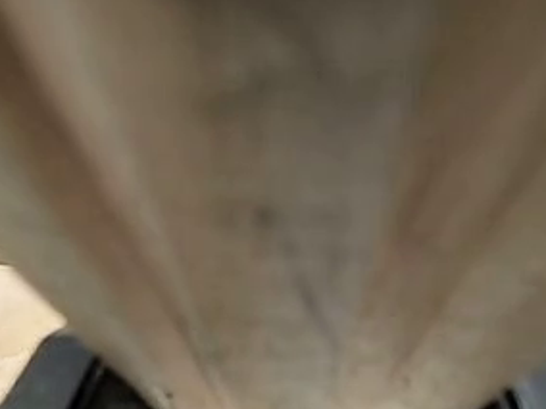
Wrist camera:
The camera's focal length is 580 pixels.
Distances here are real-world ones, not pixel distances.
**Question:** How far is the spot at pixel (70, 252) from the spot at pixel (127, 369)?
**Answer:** approximately 2.3 cm

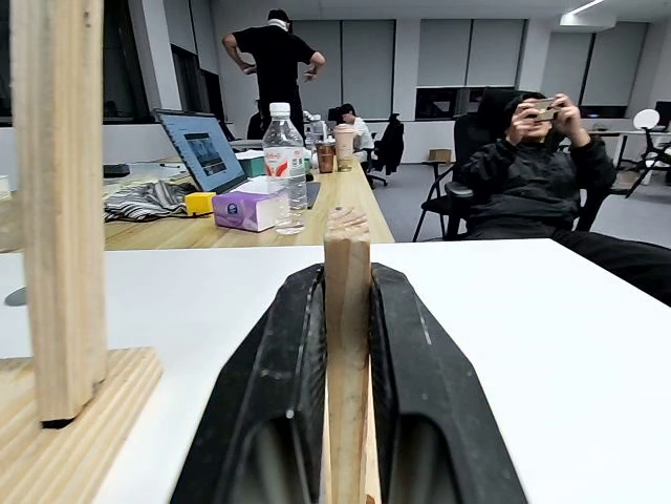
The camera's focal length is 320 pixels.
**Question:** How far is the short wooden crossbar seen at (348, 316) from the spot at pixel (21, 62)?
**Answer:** approximately 17.6 cm

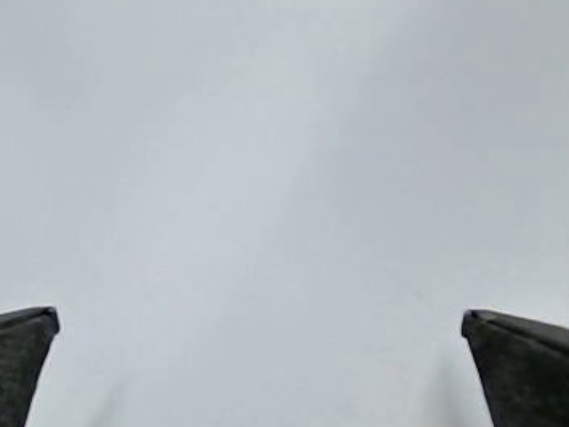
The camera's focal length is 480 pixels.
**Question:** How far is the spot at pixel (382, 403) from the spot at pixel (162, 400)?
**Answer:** approximately 6.1 cm

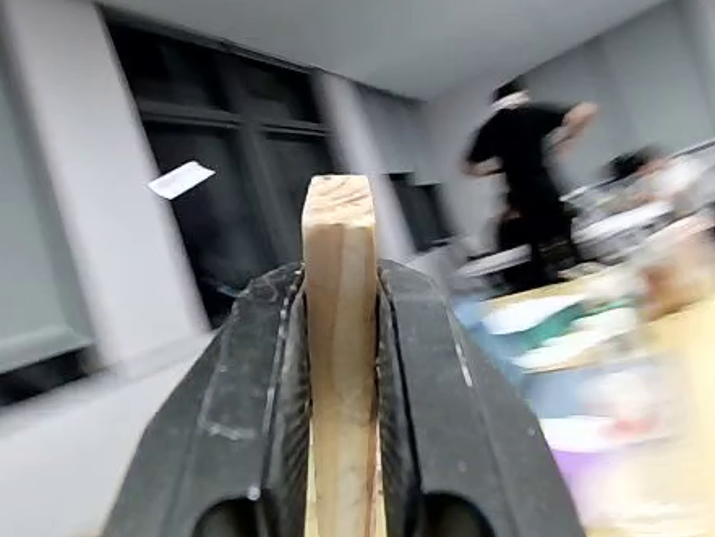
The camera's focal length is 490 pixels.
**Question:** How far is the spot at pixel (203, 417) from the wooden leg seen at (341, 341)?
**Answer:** approximately 3.7 cm

